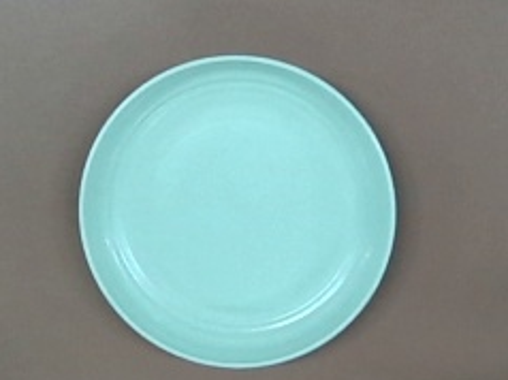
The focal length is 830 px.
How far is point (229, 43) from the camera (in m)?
0.526
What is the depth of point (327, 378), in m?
0.557
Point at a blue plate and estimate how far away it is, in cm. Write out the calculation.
Position in the image: (237, 201)
Endpoints: (80, 211), (393, 211)
Size in the image = 393 - 80 = 313 px
Real size: about 19.7 cm
Distance from the camera = focal length * real size / size in the image = 830 * 19.7 / 313 = 52.2 cm
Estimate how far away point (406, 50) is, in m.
0.521
